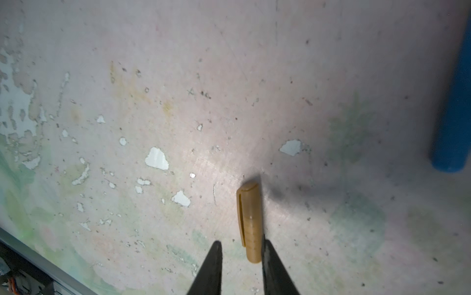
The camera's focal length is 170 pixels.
What's the straight-line gap from fingertip to the gold pen cap @ (249, 217)? A rough figure will do. Spell it out.
Two centimetres
